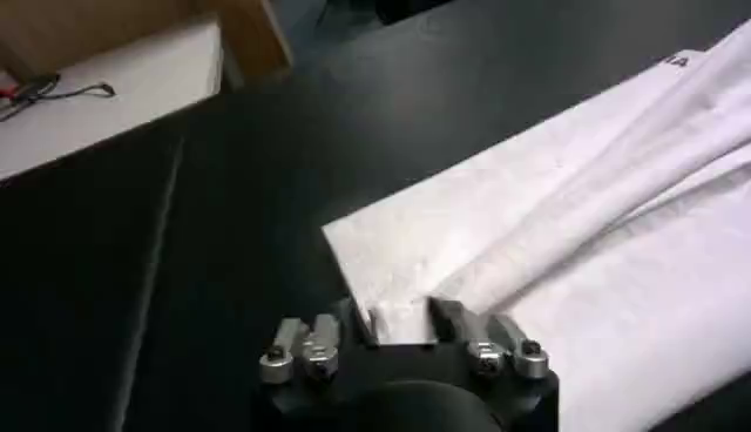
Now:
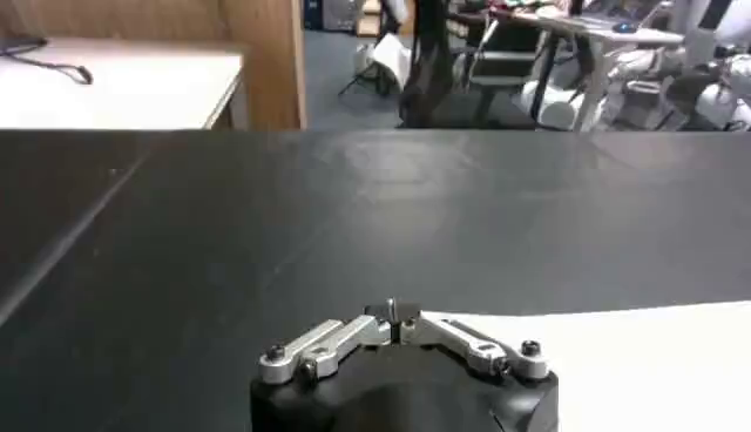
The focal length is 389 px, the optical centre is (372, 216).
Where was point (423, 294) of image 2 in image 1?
[405, 142]
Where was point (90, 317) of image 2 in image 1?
[206, 225]
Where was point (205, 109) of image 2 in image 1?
[209, 79]
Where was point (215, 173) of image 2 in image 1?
[239, 120]
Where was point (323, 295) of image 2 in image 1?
[339, 165]
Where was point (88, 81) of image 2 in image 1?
[112, 93]
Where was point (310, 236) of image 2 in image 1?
[320, 135]
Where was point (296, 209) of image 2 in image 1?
[304, 122]
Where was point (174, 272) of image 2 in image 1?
[241, 187]
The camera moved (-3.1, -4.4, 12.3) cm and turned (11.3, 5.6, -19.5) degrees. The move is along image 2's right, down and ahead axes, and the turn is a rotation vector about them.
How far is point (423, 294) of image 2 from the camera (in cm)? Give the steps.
Same point in image 1: (405, 142)
Lens distortion: small
Without the rotation = (405, 142) rotated by (-11.3, -5.6, 19.5) degrees = (377, 227)
Disparity in y = 227 − 294 = -67 px
Pixels from centre = 227 − 216 = 11 px
Depth = (focal length × move down − pixels from centre × move ahead) ÷ disparity = (389 × (-4.4) − 11 × 12.3) ÷ (-67) = (-1711.6 − 135.3) ÷ (-67) = -1846.9 ÷ (-67) = 27.6 cm
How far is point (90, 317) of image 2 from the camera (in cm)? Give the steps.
Same point in image 1: (206, 225)
Lens distortion: small
Without the rotation = (206, 225) rotated by (-11.3, -5.6, 19.5) degrees = (151, 237)
Disparity in y = 237 − 317 = -80 px
Pixels from centre = 237 − 216 = 21 px
Depth = (focal length × move down − pixels from centre × move ahead) ÷ disparity = (389 × (-4.4) − 21 × 12.3) ÷ (-80) = (-1711.6 − 258.3) ÷ (-80) = -1969.9 ÷ (-80) = 24.6 cm
